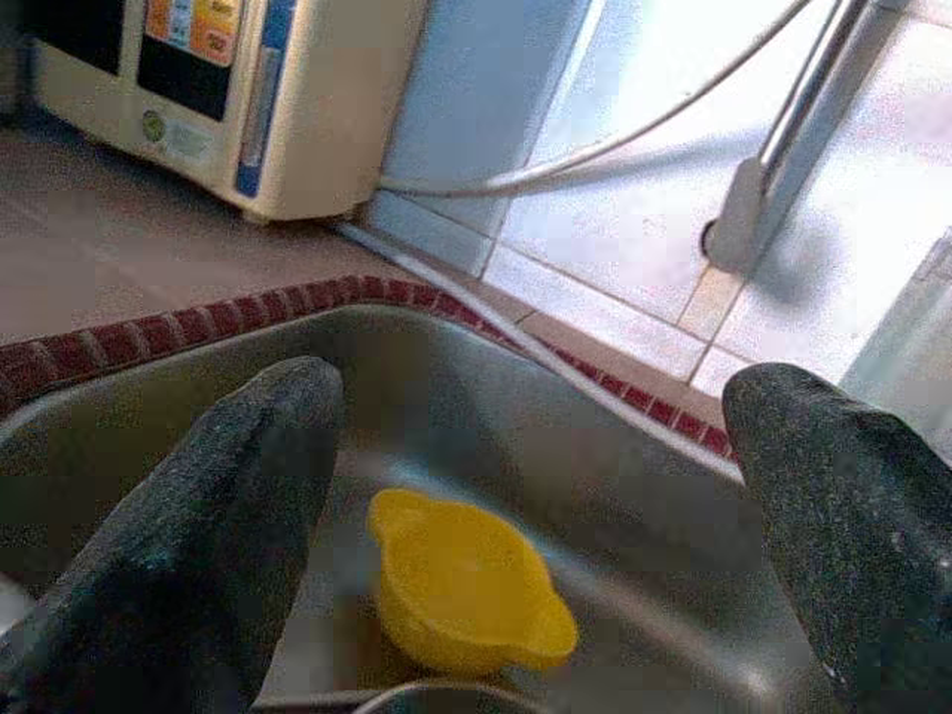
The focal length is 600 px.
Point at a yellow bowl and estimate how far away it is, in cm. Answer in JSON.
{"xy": [463, 588], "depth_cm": 33.3}
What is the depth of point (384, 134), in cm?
47.9
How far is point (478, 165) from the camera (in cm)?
48.1
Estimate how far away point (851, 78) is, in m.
0.375
